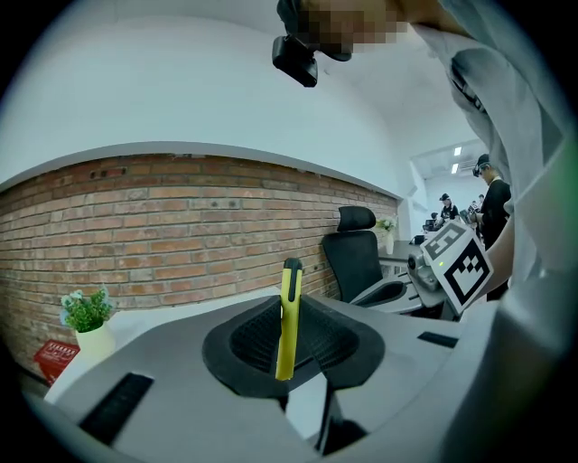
Which one's nearer, the spot at pixel (377,200) or the spot at pixel (293,332)?
The spot at pixel (293,332).
distance from the spot at pixel (390,230) to the spot at pixel (215,258)?
Around 150.4cm.
distance from camera to the spot at pixel (385,229)?
Around 123.0cm.
In three-dimensional space, how far apart are the spot at pixel (293,332) and the spot at pixel (204,255)?
Around 63.4cm.
What's the distance from my viewpoint to the spot at pixel (390,230)?
Around 118.7cm.
I want the one farther from the camera, the spot at pixel (341,250) or the spot at pixel (204,255).
The spot at pixel (341,250).
Estimate depth: the spot at pixel (215,258).
Around 61.2cm.
